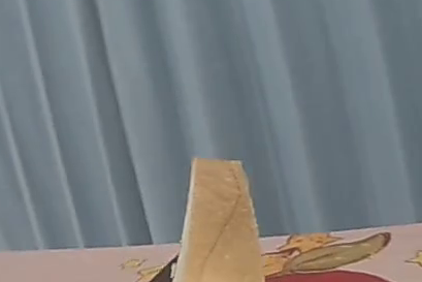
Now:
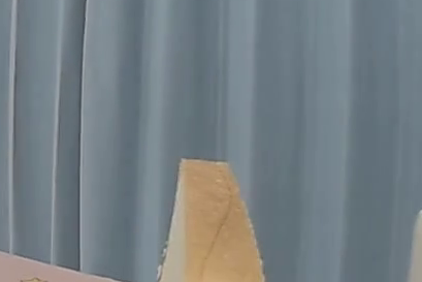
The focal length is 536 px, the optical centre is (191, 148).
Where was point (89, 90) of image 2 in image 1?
[122, 84]
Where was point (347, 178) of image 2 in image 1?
[393, 98]
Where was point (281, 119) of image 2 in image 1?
[315, 60]
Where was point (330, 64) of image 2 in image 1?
out of view
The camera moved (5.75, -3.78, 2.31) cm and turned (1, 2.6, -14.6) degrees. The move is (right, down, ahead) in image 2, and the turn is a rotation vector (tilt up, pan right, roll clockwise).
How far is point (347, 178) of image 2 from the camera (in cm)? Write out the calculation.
In image 1: (393, 98)
Lens distortion: too large to triangulate
Depth by eye ≈ 92.8 cm
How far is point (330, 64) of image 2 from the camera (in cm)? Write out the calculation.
In image 1: out of view, so can't triangulate
Depth by eye ≈ 93.6 cm
